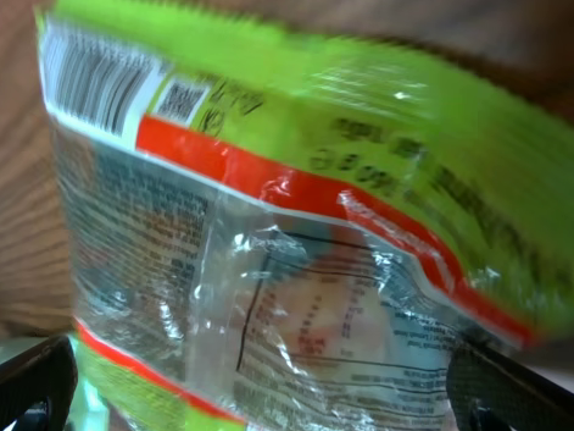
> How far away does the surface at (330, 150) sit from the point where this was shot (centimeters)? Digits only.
8.3
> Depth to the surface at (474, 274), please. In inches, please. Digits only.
3.4
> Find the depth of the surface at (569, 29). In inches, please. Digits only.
2.7
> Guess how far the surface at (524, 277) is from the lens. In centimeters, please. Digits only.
8.7
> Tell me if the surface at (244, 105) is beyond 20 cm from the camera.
No
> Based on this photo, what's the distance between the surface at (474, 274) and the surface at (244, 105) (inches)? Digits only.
2.4
